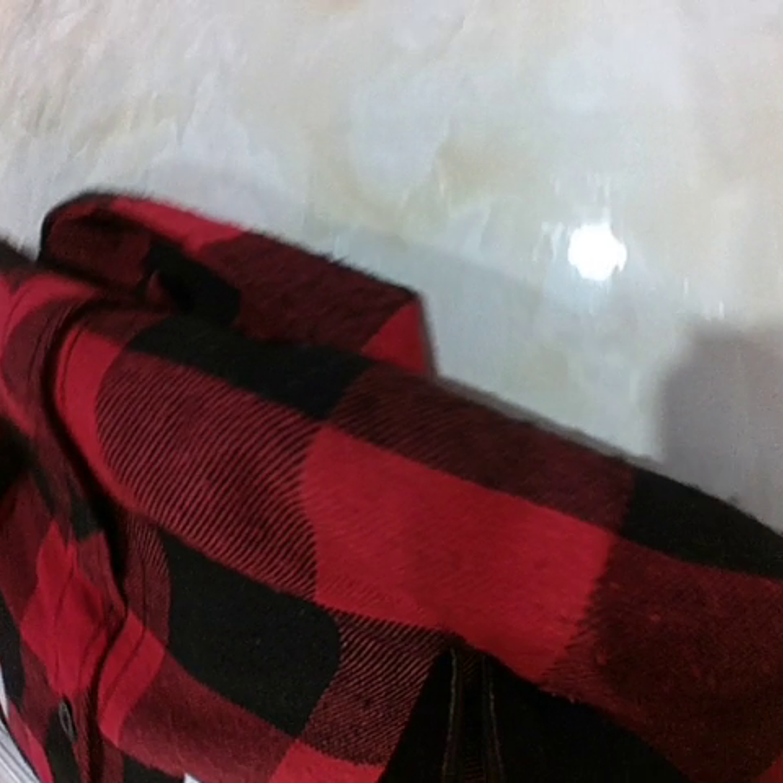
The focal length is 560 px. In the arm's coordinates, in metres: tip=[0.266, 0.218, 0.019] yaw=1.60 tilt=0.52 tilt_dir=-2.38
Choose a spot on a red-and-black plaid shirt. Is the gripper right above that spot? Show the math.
Red-and-black plaid shirt: pixel (247, 539)
Spot straight below the gripper: (494, 645)
Gap right in the image ≈ -0.032 m
Gap up in the image ≈ 0.029 m
Image right, in the arm's axes = (cos(yaw), sin(yaw)) = (cos(1.60), sin(1.60)) = (-0.029, 1.000)
Image up, in the arm's axes = (-sin(yaw), cos(yaw)) = (-1.000, -0.029)
Move = gap right × image right + gap up × image up = -0.032 × (-0.029, 1.000) + 0.029 × (-1.000, -0.029) = (-0.028, -0.033) m
New position = tip + move = (0.266, 0.218) + (-0.028, -0.033) = (0.238, 0.185) m
Length of the move = √((-0.028)² + (-0.033)²) = 0.043 m
Lined up (within 0.02 m)? 0.043 ≥ 0.02, so no
